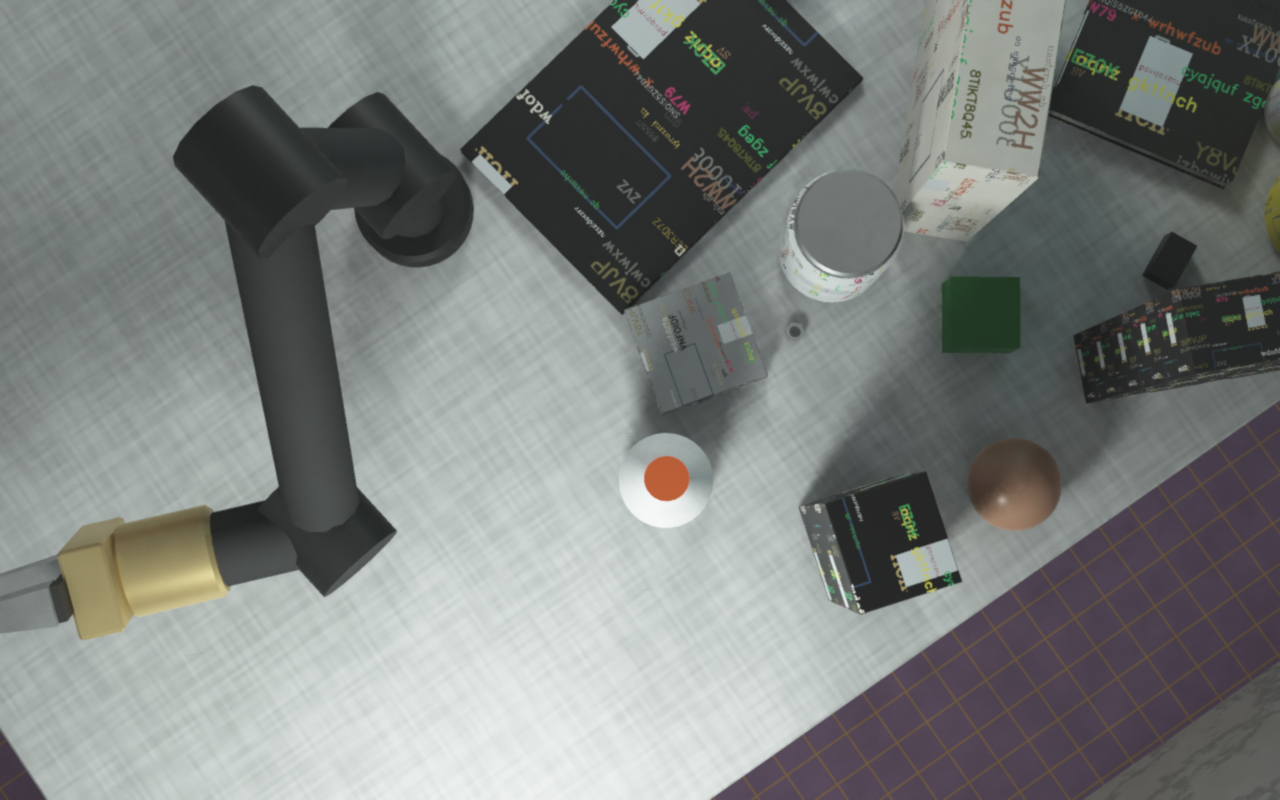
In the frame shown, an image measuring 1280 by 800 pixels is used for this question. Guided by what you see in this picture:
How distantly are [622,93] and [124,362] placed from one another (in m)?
0.418

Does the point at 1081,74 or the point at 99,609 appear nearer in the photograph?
the point at 99,609

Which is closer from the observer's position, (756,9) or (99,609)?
(99,609)

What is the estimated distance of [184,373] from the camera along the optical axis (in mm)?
1391

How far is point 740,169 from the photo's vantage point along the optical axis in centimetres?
138.7

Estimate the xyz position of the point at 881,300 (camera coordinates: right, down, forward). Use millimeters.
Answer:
(178, -73, 1391)

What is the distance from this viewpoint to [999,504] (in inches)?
52.05

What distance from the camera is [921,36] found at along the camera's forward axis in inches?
54.67

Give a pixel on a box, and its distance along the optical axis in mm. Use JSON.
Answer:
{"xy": [880, 543], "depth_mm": 1168}

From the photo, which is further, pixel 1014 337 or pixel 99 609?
pixel 1014 337

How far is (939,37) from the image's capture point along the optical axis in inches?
49.86

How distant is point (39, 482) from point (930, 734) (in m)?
1.074

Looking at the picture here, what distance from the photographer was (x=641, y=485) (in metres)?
1.259

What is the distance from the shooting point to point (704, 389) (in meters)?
1.361

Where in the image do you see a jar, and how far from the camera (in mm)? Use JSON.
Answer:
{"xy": [840, 235], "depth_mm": 1264}

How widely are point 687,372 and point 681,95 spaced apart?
207 millimetres

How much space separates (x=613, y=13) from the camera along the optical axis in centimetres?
139.5

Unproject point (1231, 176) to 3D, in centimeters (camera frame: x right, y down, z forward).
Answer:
(43.2, -16.3, 137.7)

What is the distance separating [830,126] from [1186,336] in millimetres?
379
